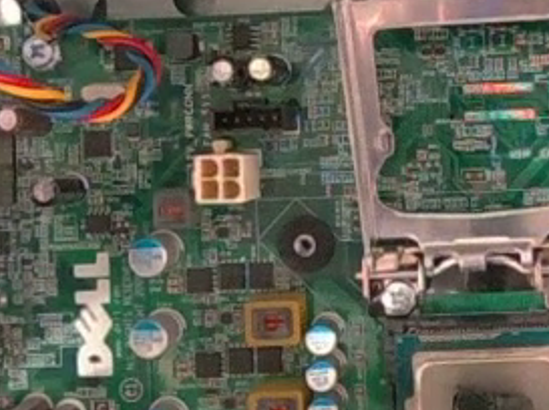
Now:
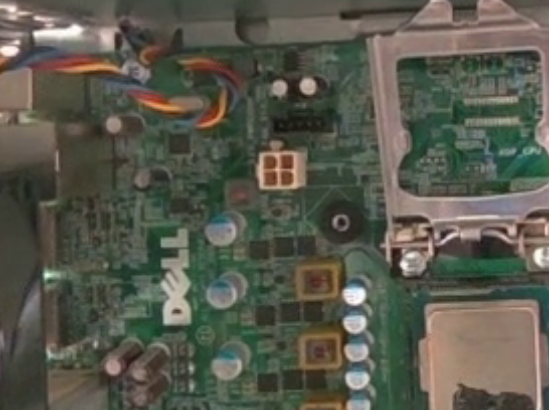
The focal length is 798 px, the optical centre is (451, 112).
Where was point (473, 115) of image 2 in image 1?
[475, 107]
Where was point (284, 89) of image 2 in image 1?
[228, 72]
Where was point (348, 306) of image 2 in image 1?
[314, 355]
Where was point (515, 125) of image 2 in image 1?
[530, 120]
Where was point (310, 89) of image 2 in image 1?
[263, 72]
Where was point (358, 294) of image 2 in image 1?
[326, 340]
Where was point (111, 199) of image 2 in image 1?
[11, 216]
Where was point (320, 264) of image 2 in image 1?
[277, 300]
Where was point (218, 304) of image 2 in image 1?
[144, 352]
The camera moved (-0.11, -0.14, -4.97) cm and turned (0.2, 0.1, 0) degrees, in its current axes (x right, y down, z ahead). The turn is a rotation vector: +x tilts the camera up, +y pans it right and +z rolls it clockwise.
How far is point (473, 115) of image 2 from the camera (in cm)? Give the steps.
In image 1: (475, 107)
Lens distortion: small
With the camera's turn undone = (475, 107) rotated by (-0.2, -0.1, 0) degrees = (474, 110)
Shift in y = 110 - 115 = -5 px, too small to triangulate
Depth by eye ≈ 22.0 cm
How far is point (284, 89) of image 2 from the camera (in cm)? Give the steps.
In image 1: (228, 72)
Lens distortion: small
With the camera's turn undone = (228, 72) rotated by (-0.2, -0.1, 0) degrees = (227, 75)
Shift in x = 227 - 284 = -57 px
Pixels from centre = 227 - 451 = -224 px
Depth = (focal length * move right - pixels from centre * move ahead) / shift = (798 * (-0.11) - (-224) * (-4.97)) / (-57) = (-87.78 - 1113.28) / (-57) = -1201.06 / (-57) = 21.1 cm
